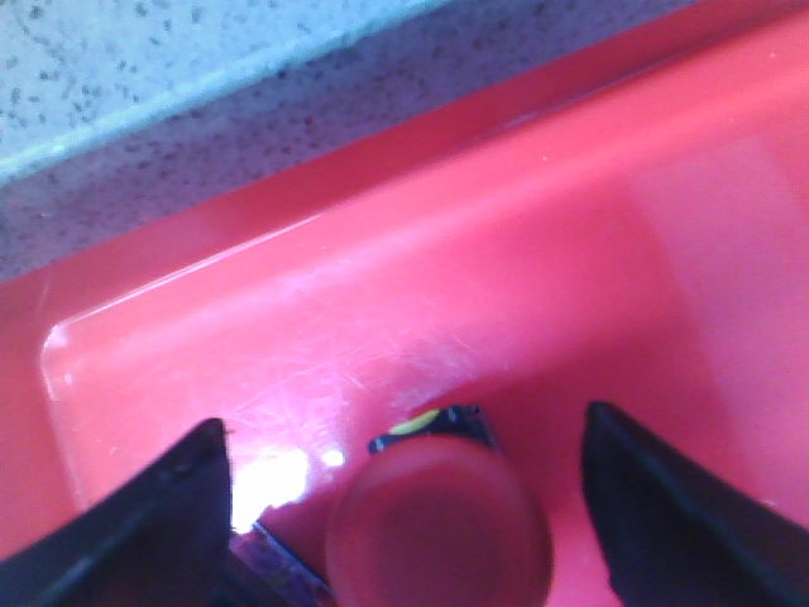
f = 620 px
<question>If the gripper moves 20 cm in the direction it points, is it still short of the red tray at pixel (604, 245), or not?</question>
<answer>nope</answer>
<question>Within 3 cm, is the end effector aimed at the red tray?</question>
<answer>nope</answer>
